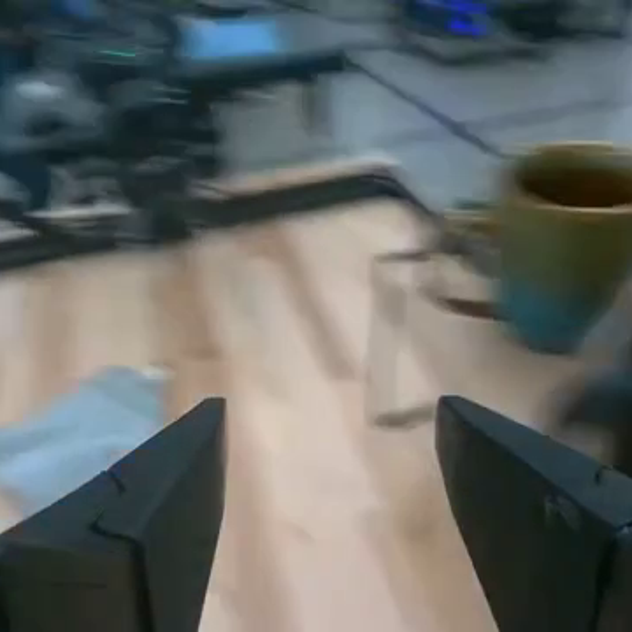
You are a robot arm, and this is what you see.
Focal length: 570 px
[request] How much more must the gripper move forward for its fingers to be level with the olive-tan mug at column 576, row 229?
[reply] approx. 7.9 inches
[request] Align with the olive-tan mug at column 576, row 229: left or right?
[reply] right
